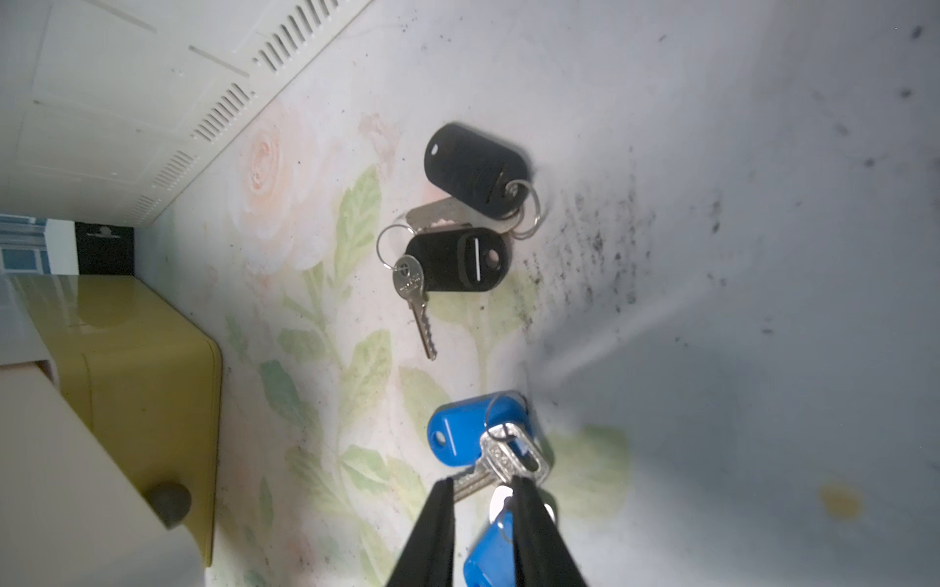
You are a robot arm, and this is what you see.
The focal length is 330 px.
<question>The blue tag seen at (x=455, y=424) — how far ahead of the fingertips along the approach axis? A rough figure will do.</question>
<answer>~35 mm.</answer>
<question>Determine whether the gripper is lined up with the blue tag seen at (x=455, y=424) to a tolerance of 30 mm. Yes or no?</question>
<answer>Yes.</answer>
